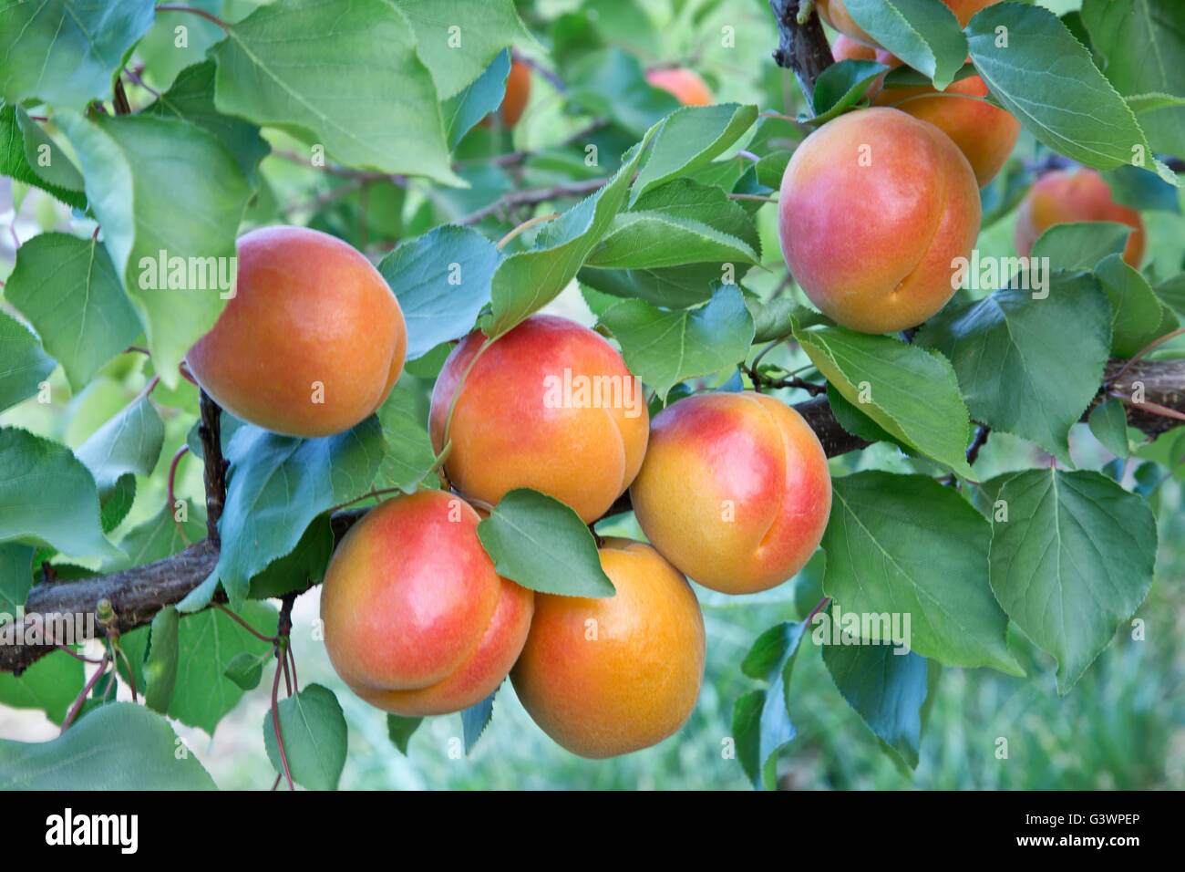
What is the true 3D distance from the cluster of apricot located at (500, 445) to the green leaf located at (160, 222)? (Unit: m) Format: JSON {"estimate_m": 0.105}
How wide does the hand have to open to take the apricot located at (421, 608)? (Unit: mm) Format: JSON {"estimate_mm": 50}
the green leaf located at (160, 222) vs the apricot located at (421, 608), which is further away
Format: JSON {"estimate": "apricot"}
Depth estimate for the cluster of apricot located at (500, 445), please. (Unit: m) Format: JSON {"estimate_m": 0.360}
